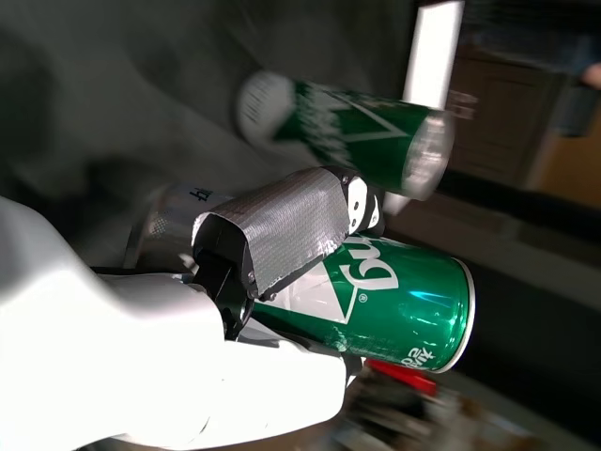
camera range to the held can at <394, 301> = 14 cm.
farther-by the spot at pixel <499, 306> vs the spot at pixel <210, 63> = 203 cm.
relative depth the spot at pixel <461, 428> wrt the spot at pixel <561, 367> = 114 cm.
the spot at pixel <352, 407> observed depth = 119 cm.
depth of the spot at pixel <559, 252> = 180 cm.
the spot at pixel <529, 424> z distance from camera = 243 cm.
